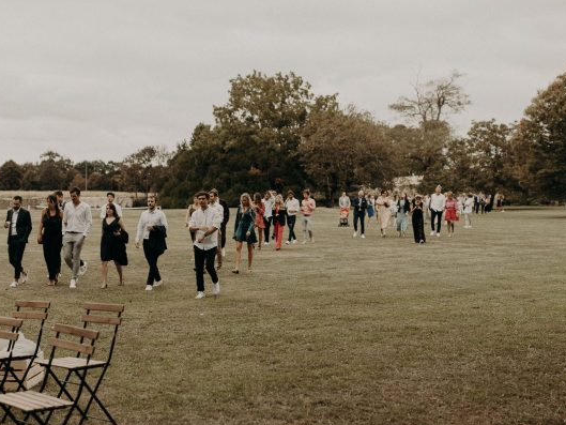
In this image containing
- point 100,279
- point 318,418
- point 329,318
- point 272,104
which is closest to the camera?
point 318,418

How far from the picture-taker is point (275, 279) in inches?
660

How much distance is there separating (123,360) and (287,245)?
1770 centimetres

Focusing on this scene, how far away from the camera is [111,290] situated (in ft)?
50.1

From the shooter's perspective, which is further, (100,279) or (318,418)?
(100,279)

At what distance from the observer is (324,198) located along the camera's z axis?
72.9 m

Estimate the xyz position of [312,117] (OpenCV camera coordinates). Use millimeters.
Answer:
(2904, -9318, 70403)

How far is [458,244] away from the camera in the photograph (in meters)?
27.0

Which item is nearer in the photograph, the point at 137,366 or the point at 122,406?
the point at 122,406

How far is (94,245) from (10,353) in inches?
877

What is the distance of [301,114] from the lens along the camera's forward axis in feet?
247

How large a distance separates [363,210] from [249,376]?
74.4 feet

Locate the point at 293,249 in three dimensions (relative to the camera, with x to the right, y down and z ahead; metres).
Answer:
(0.36, 1.29, 24.71)

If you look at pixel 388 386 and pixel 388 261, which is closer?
pixel 388 386

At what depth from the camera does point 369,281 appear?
1638cm

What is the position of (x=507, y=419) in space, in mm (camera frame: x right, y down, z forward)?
(2065, 1904, 6766)

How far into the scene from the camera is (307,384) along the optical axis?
7.81 meters

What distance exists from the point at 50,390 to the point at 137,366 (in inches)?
51.1

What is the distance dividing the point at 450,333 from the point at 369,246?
625 inches

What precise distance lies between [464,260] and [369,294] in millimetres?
7639

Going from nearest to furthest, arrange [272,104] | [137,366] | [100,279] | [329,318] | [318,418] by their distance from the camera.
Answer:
[318,418], [137,366], [329,318], [100,279], [272,104]

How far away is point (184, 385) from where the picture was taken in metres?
7.76

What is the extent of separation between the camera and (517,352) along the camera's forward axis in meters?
9.25
